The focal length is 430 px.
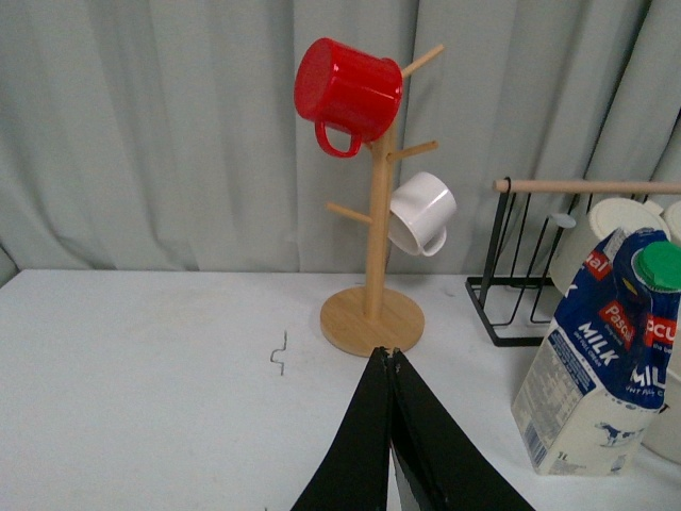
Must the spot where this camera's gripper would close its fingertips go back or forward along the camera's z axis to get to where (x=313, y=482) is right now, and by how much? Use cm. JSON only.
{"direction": "back", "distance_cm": 4.0}

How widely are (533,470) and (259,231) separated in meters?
0.408

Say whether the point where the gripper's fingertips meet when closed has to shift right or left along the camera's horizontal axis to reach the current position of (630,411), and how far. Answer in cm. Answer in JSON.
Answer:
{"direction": "right", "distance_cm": 18.7}

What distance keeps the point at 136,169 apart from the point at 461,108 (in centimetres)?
38.4

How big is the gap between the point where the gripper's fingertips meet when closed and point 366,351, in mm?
371

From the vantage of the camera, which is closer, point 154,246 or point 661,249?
point 661,249

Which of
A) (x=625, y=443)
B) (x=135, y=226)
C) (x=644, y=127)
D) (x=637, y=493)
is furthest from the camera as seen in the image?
(x=135, y=226)

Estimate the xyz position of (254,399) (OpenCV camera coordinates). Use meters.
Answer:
(-0.085, 0.137, 0.420)

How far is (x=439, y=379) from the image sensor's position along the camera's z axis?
0.449 m

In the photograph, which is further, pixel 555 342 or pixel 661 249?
pixel 555 342

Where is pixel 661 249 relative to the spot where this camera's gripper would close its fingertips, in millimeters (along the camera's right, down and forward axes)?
(196, -29, 167)

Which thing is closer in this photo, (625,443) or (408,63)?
(625,443)

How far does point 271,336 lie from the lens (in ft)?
1.645

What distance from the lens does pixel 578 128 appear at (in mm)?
487

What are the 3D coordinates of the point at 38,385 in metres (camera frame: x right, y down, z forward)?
(-0.309, 0.127, 0.430)

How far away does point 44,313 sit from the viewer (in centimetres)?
52.8

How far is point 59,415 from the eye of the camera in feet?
1.309

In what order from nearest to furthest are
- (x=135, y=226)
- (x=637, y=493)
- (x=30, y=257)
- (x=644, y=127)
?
1. (x=637, y=493)
2. (x=644, y=127)
3. (x=135, y=226)
4. (x=30, y=257)

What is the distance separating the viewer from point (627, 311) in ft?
1.027

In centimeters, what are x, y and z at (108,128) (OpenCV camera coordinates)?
(-26.0, -14.9, 47.1)

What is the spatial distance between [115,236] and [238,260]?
165mm

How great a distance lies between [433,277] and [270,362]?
274mm

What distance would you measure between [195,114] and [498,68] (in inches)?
13.00

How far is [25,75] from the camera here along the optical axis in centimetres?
44.8

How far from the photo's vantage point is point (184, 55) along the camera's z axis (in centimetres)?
43.0

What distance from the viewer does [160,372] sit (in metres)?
0.449

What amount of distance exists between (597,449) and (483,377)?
14.0cm
